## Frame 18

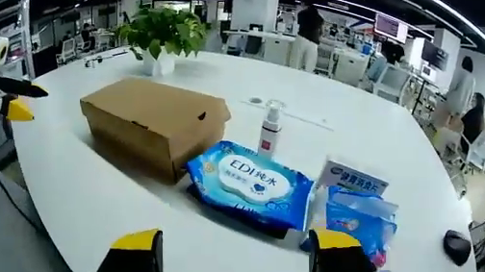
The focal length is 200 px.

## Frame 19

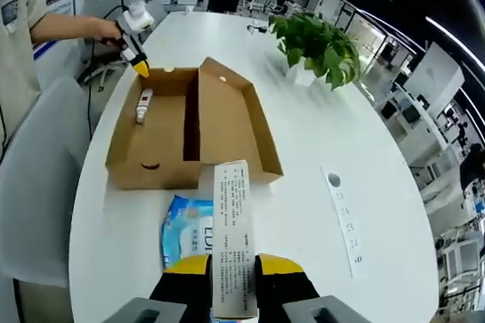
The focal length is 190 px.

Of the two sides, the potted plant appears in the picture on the right.
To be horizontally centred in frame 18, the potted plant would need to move right.
